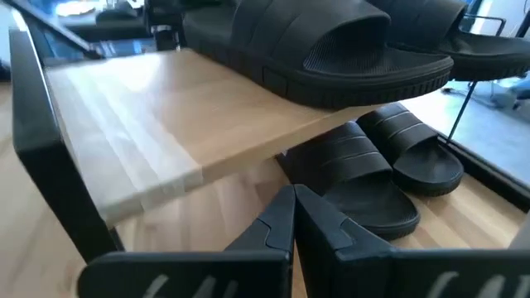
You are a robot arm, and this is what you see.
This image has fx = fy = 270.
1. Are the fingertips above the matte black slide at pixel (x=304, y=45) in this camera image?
No.
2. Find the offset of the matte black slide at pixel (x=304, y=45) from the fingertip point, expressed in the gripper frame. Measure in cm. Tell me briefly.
0.9 cm right, 5.8 cm up and 7.4 cm forward, gripper frame.
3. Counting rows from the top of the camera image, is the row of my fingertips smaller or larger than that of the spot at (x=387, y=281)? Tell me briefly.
The row number is smaller for the fingertips.
